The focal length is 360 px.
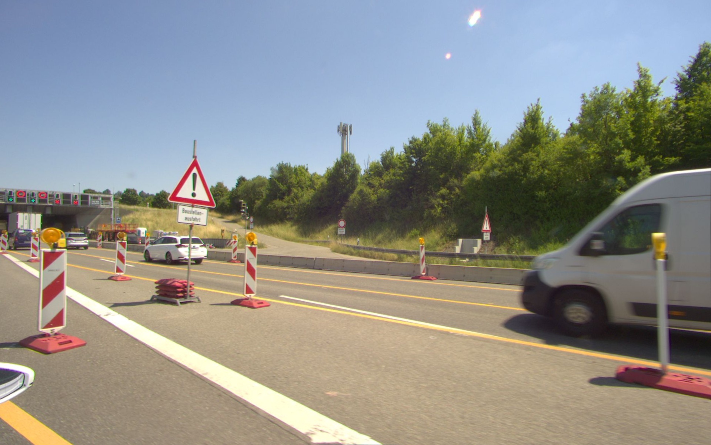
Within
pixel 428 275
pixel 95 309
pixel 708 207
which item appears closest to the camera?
pixel 708 207

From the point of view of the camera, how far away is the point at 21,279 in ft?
38.9

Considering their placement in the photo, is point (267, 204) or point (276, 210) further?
point (267, 204)

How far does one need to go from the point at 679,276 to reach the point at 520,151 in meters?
23.2

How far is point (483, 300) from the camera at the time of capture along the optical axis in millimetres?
9311

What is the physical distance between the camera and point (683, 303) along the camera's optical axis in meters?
4.92

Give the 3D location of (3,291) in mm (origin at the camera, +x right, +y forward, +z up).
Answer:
(-9086, 9360, -1535)

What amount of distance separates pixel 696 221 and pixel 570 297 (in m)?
1.95

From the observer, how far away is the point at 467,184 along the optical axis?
29.1 m

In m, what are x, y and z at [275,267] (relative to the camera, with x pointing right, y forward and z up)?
(-4.11, 18.66, -1.87)

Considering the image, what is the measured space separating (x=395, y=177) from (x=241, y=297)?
116 ft

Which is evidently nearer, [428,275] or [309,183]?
[428,275]

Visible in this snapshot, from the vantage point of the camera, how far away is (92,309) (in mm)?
7504

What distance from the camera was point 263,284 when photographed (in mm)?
11451

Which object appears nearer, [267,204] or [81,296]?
[81,296]

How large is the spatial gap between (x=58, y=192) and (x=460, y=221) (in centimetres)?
8106

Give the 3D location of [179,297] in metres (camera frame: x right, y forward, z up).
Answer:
(-3.88, 7.99, -1.43)

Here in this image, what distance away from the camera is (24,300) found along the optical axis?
809cm

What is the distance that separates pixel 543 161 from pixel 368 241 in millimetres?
15946

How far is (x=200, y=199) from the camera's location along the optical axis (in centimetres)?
828

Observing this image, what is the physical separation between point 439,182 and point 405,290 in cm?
2522

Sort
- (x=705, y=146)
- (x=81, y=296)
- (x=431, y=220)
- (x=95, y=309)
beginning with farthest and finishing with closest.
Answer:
(x=431, y=220), (x=705, y=146), (x=81, y=296), (x=95, y=309)

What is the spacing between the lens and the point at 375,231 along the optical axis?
38.6 metres
